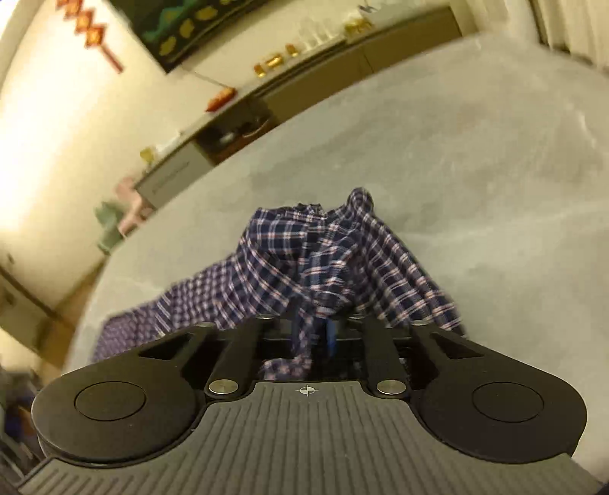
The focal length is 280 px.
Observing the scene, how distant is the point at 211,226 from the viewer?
446mm

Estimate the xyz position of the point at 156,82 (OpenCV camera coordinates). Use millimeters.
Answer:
(-1027, -1095, 1464)

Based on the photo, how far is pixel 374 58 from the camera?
1247 millimetres

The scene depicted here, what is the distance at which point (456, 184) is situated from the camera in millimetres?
233

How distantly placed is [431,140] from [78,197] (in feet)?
9.327

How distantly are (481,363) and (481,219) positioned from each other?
0.570 ft

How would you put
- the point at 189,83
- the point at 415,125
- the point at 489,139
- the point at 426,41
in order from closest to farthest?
the point at 489,139 → the point at 415,125 → the point at 426,41 → the point at 189,83

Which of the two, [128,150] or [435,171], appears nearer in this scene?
[435,171]

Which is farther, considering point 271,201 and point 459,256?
point 271,201

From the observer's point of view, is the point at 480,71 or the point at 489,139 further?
the point at 480,71

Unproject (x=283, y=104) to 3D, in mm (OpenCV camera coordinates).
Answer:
(-145, -767, 1400)

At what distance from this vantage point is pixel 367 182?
0.304 metres

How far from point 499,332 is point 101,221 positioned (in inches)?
110.43

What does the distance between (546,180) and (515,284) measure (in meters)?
0.107

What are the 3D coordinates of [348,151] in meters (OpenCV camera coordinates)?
(0.051, -0.128, 0.367)

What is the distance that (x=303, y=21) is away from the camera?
4.253 ft

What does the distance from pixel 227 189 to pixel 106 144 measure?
1.982 m

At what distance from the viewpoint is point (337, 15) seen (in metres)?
1.297

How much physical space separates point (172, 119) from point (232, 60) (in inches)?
23.22

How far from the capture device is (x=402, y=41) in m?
1.174

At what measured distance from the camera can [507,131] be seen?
0.233 m

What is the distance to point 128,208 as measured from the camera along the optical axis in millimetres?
2033

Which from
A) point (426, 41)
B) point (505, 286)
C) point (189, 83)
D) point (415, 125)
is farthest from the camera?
point (189, 83)
